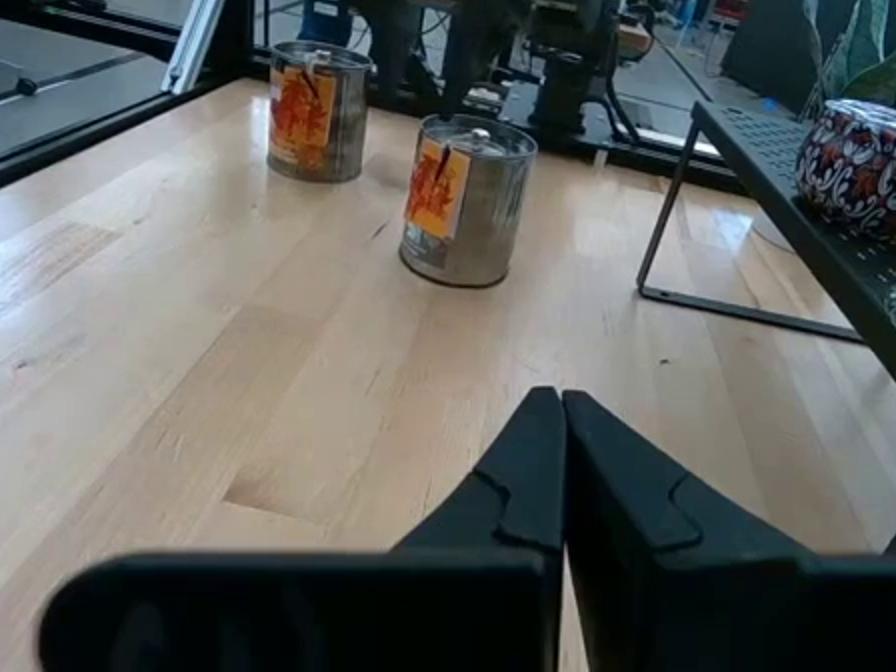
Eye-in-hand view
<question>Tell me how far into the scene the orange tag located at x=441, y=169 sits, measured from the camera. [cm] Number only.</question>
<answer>37.7</answer>
